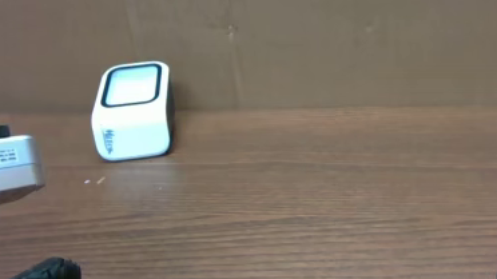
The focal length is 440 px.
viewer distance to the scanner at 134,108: 51.8 cm
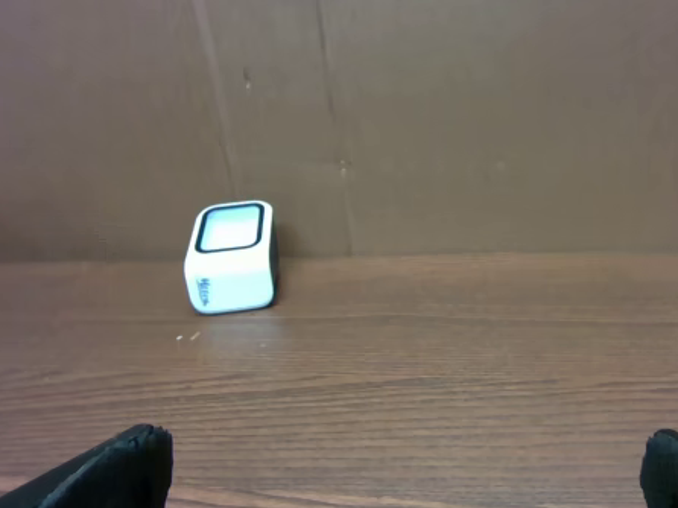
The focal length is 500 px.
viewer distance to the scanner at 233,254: 51.8 cm
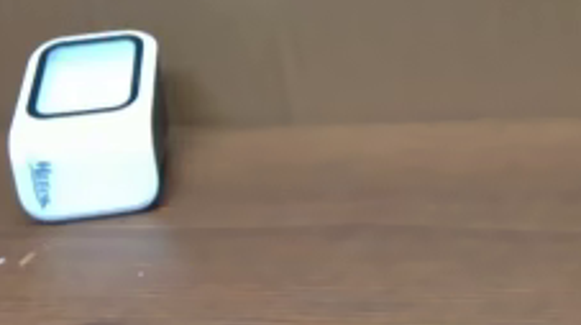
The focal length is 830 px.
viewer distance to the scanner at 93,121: 51.7 cm
